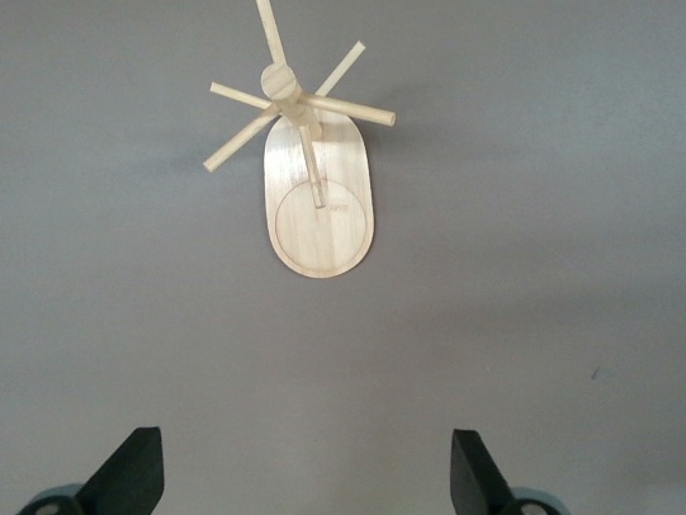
The z-distance from the camera to the surface at (99, 475) is 0.117 meters.
The camera's distance to the surface at (71, 491) comes out to 0.703 meters.
A string stretched from the surface at (493, 491) to the surface at (71, 491) would measure 0.787 meters.
